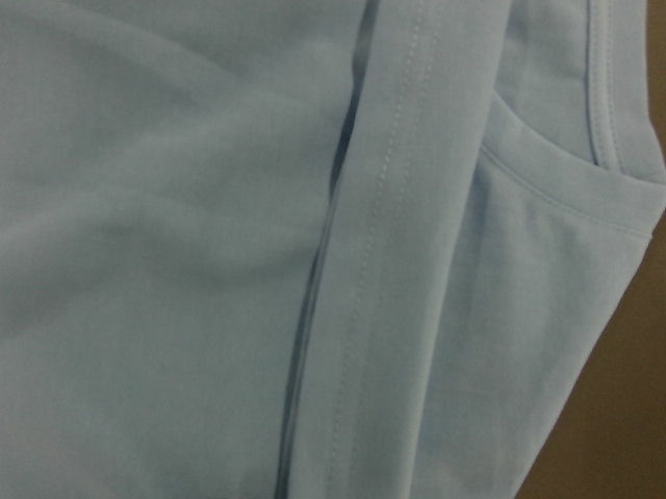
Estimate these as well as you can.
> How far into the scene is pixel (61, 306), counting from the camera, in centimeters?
14.4 cm
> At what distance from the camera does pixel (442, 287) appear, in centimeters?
15.9 cm
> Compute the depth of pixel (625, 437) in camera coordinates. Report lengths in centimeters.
17.1 cm
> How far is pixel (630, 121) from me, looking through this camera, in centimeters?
17.0 cm
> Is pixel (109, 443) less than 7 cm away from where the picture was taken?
nope
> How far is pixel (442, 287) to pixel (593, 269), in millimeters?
55 mm
